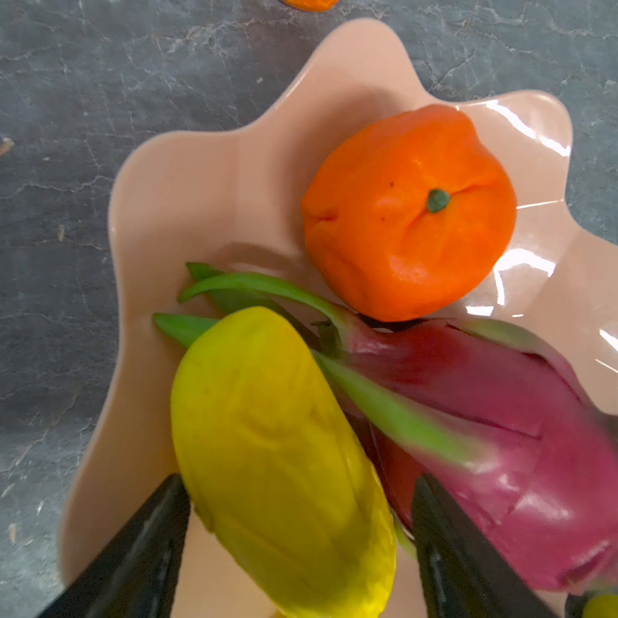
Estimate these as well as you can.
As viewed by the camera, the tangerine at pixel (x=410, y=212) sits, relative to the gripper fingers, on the right.
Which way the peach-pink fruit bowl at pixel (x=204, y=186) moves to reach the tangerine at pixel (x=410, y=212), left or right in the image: right.
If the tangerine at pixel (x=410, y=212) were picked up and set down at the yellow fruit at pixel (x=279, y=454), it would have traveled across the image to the left.
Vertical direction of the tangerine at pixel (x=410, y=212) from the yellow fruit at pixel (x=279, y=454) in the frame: up
